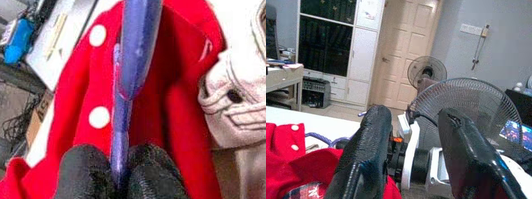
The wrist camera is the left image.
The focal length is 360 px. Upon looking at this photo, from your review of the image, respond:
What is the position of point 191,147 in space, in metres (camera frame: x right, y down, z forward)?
(0.029, 0.025, 0.187)

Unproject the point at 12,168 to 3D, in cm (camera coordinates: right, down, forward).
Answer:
(-12.9, 7.4, 37.3)

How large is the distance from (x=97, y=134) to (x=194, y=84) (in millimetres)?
63

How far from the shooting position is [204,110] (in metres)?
0.197

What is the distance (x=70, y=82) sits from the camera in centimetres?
23.9

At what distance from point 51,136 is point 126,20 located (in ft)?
0.623

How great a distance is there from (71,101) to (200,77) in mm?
83

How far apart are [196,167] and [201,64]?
0.213ft

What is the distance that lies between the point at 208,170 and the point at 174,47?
0.077 meters

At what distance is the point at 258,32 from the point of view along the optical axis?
0.145 m

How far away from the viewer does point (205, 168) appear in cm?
18.4

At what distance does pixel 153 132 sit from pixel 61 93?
3.43 inches

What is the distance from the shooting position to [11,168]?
0.373 meters

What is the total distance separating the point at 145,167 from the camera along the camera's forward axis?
0.261ft

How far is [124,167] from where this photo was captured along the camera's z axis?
0.082 meters

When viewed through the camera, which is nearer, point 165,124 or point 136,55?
point 136,55

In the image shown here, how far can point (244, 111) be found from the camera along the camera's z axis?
0.167 meters

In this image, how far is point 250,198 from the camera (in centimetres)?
17.5

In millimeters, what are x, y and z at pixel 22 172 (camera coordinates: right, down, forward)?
(-117, 78, 371)
